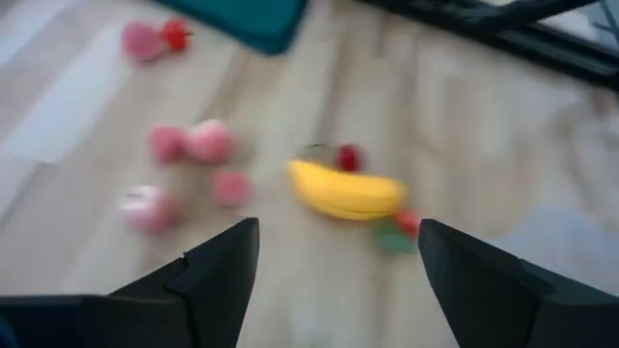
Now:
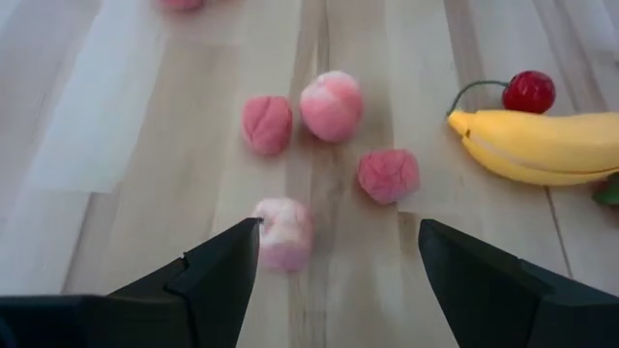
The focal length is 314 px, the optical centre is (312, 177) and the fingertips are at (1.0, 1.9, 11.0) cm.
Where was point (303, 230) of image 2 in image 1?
[158, 205]
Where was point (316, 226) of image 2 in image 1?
[178, 208]
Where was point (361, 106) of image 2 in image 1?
[232, 144]
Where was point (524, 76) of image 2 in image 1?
[345, 147]
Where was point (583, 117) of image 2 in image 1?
[362, 177]
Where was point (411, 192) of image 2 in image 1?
[245, 202]
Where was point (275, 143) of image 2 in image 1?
[163, 156]
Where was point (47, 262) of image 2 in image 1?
out of view
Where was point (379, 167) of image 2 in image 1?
[224, 183]
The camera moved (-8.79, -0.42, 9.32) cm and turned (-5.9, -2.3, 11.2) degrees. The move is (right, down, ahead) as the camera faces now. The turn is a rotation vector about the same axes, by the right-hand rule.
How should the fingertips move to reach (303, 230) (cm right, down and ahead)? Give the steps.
Match in image 1: (158, 205)
Lens distortion: small
Without the rotation = (158, 205) rotated by (5.9, 2.3, -11.2) degrees = (179, 200)
Disparity in x = 179 - 303 = -124 px
Pixels from centre = 179 - 312 = -133 px
Depth = (focal length · move right - pixels from centre · move ahead) / disparity = (314 · (-8.79) - (-133) · 9.32) / (-124) = (-2760.06 - (-1239.56)) / (-124) = -1520.5 / (-124) = 12.3 cm
Right of the camera = (x - centre x) · depth / focal length = (303 - 312) · 12.3 / 314 = -0.4 cm
Down from the camera = (y - centre y) · depth / focal length = (230 - 177) · 12.3 / 314 = 2.1 cm
From the fingertips = (right, down, depth) - fingertips = (-0.4, 2.1, 12.3) - (1.0, 1.9, 11.0) = (-1.4, 0.2, 1.3) cm
Between the fingers? maybe
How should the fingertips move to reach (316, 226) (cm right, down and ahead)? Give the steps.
Match in image 1: (178, 208)
Lens distortion: small
Without the rotation = (178, 208) rotated by (5.9, 2.3, -11.2) degrees = (199, 199)
Disparity in x = 199 - 316 = -117 px
Pixels from centre = 199 - 312 = -113 px
Depth = (focal length · move right - pixels from centre · move ahead) / disparity = (314 · (-8.79) - (-113) · 9.32) / (-117) = (-2760.06 - (-1053.16)) / (-117) = -1706.9 / (-117) = 14.6 cm
Right of the camera = (x - centre x) · depth / focal length = (316 - 312) · 14.6 / 314 = 0.2 cm
Down from the camera = (y - centre y) · depth / focal length = (226 - 177) · 14.6 / 314 = 2.3 cm
From the fingertips = (right, down, depth) - fingertips = (0.2, 2.3, 14.6) - (1.0, 1.9, 11.0) = (-0.8, 0.4, 3.6) cm
Between the fingers? no
